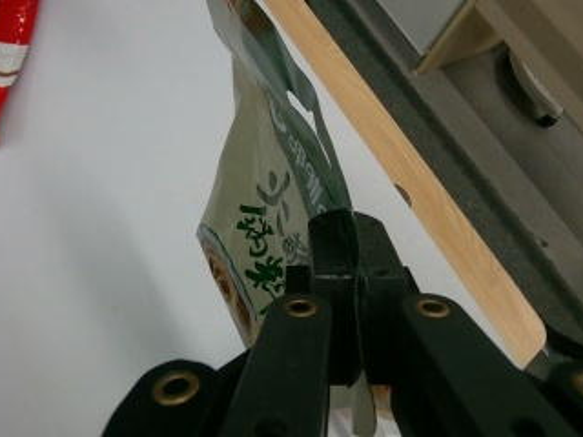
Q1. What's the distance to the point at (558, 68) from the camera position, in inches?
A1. about 46.2 inches

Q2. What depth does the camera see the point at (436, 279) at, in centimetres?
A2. about 44.2 centimetres

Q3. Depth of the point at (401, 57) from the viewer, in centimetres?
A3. about 156.2 centimetres

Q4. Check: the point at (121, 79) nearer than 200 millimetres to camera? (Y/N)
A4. N

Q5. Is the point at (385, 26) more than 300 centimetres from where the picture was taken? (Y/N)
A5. N

